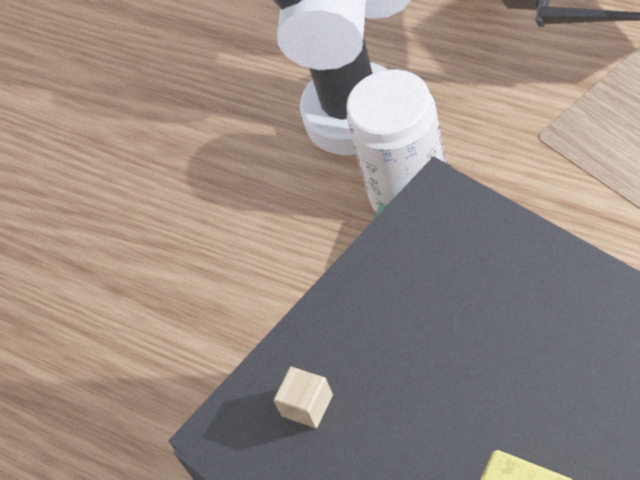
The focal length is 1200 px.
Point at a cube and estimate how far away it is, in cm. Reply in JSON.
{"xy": [303, 397], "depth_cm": 74.1}
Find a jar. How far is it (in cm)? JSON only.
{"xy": [392, 131], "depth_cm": 109.5}
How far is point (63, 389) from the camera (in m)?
1.188
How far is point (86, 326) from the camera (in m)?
1.225
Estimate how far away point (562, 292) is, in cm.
77.3
